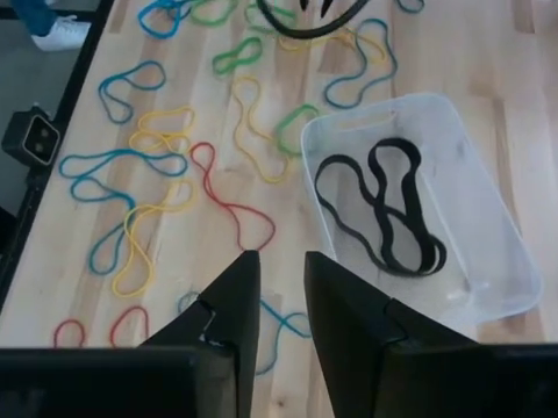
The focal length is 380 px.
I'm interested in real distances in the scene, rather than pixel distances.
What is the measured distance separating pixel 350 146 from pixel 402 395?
375 mm

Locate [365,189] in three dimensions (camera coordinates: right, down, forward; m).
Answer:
(0.086, -0.019, 0.384)

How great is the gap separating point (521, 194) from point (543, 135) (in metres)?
0.078

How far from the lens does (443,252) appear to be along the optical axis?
36.1 centimetres

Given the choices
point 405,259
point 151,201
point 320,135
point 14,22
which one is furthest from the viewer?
point 14,22

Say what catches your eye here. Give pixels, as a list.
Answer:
- small clear plastic bin [488, 251]

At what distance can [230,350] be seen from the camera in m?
0.057

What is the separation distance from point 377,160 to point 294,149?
0.087 m

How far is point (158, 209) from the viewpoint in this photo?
0.391 meters

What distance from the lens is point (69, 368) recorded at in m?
0.033

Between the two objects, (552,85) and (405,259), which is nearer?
(405,259)

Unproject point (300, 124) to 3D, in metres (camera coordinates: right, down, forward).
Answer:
(0.023, -0.094, 0.427)

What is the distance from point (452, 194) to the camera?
0.396m

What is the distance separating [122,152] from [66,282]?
0.151 meters

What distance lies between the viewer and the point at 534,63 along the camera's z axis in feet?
1.483

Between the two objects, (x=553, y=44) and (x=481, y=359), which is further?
(x=553, y=44)

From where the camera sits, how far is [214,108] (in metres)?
0.435

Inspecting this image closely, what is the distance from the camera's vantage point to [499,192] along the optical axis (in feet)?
1.301
